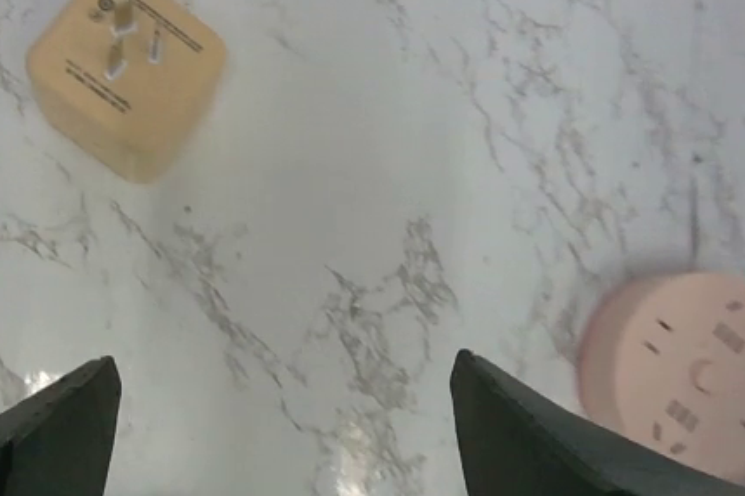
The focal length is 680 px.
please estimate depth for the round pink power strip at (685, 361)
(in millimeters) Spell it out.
Three hundred twenty-two millimetres.

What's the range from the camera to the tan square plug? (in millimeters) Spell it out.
Two hundred forty-six millimetres.

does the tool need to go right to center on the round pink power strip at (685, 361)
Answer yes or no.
Yes.

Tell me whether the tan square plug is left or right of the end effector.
Left.

